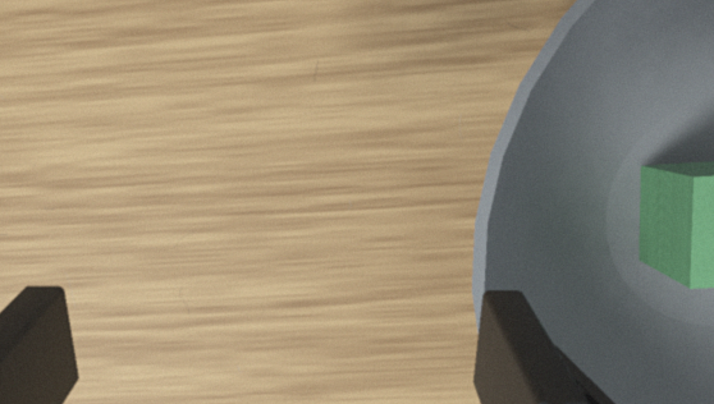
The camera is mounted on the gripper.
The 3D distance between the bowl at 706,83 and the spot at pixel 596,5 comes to 3.0 inches.
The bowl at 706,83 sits 8.0 inches from the camera.
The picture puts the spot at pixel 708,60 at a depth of 7.8 inches.
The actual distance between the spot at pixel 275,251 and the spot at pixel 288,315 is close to 1.0 inches.
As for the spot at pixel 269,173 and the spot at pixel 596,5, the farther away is the spot at pixel 269,173.
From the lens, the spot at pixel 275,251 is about 8.6 inches away.
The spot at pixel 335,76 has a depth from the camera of 8.2 inches.
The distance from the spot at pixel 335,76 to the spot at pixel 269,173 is 1.6 inches.
